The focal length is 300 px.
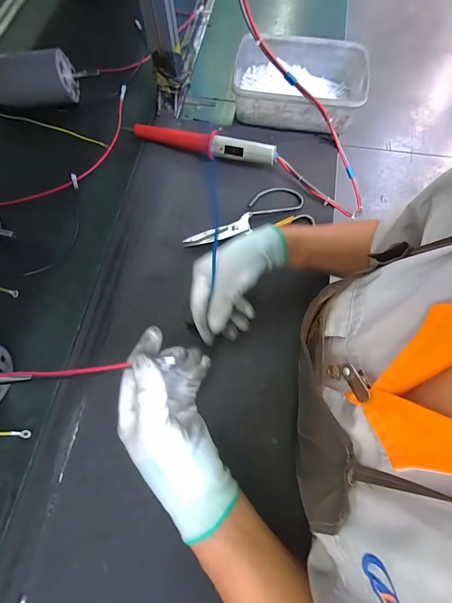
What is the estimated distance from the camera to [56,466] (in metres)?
0.366

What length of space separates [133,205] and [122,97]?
0.238 meters

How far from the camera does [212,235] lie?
1.511ft

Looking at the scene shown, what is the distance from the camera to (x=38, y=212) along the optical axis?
1.636ft

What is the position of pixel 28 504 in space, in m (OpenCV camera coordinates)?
(-0.231, 0.237, 0.349)

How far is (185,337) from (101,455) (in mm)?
185

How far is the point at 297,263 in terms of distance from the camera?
383mm

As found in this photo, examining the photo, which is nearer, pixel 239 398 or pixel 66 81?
pixel 239 398

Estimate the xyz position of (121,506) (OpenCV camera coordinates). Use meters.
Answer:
(-0.125, 0.245, 0.357)

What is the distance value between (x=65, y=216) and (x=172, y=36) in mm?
350

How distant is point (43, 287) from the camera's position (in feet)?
1.453

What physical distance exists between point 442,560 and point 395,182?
1.629 metres

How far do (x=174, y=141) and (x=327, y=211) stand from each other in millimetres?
287

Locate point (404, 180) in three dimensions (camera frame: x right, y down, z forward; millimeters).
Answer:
(860, -581, 1438)

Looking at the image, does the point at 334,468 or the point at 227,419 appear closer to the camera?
the point at 334,468

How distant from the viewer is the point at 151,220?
0.482 m

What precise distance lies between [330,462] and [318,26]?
1.340 m

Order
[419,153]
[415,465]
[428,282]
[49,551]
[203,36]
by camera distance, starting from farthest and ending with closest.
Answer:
1. [419,153]
2. [203,36]
3. [49,551]
4. [428,282]
5. [415,465]

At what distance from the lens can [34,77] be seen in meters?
0.530

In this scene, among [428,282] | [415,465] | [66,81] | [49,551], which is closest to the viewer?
[415,465]

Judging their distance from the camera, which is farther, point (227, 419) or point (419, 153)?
point (419, 153)

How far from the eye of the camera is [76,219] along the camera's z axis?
1.578ft

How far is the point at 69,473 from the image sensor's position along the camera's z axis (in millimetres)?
363
